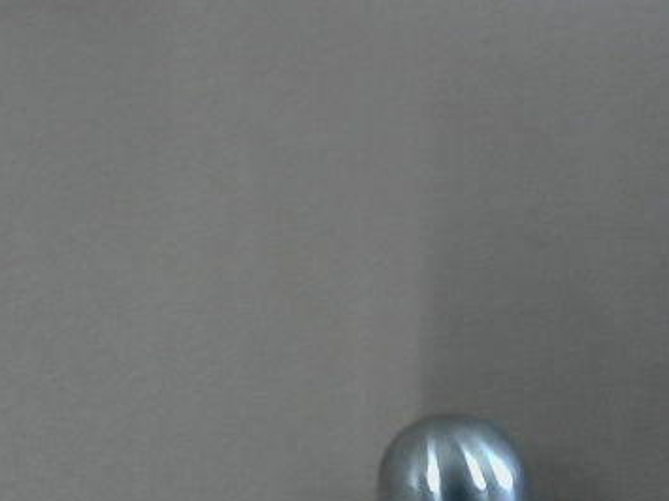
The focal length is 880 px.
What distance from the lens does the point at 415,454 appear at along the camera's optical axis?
15.2cm

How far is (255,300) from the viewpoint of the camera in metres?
0.173

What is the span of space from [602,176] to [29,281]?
0.373ft

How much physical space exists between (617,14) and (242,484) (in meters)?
0.118

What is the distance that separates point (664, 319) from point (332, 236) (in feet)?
0.223

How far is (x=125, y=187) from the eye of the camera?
173mm

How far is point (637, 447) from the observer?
6.77 inches

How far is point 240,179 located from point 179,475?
58 millimetres

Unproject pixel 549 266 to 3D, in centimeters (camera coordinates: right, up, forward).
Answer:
(4.2, -0.3, 17.1)

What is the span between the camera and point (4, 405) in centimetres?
17.4

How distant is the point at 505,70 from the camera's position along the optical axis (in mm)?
171

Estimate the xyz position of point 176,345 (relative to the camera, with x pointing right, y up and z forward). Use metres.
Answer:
(-0.031, -0.018, 0.173)

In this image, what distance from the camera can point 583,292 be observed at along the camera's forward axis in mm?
171

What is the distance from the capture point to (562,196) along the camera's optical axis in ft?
0.561

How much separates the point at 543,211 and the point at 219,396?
0.073 meters

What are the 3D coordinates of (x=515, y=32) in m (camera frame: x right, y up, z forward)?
(0.036, 0.043, 0.170)

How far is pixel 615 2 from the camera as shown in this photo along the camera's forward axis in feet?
0.557
